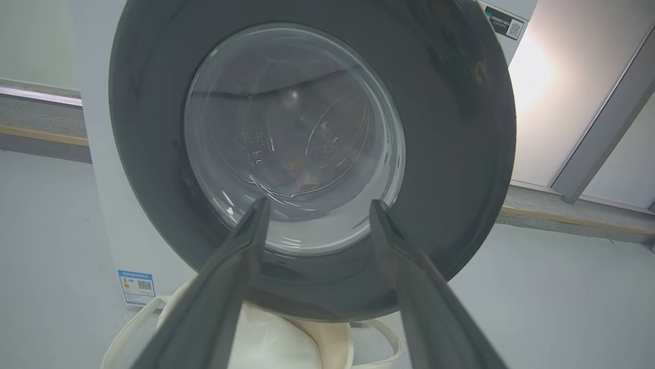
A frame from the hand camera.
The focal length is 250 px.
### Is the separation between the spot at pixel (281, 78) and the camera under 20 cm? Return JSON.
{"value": false}

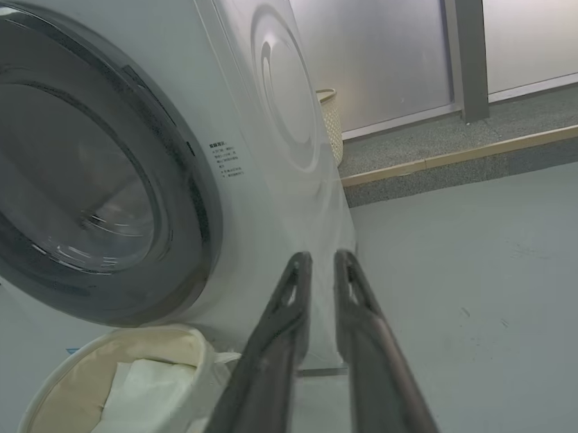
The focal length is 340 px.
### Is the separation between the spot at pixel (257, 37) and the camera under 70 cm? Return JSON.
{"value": true}

